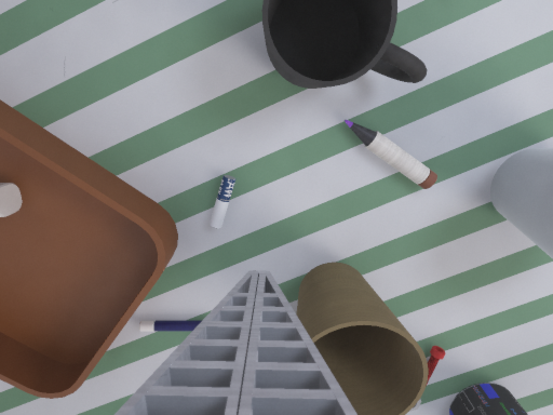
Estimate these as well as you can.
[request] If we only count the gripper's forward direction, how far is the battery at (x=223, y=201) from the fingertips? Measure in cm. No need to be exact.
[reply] 13 cm
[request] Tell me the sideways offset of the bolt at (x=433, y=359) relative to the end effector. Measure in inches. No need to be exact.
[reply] 6 in right
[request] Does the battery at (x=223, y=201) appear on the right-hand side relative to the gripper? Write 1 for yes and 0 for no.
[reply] 0
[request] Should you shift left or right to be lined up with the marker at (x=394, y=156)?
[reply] right
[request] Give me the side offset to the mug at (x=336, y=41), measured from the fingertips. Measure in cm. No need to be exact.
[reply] 5 cm right
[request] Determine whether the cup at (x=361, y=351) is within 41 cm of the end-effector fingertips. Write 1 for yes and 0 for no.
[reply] 1
